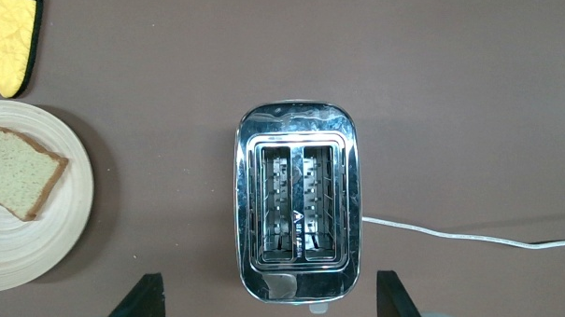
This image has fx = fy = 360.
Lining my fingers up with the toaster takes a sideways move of 18 mm to the right.
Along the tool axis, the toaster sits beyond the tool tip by 277 mm.
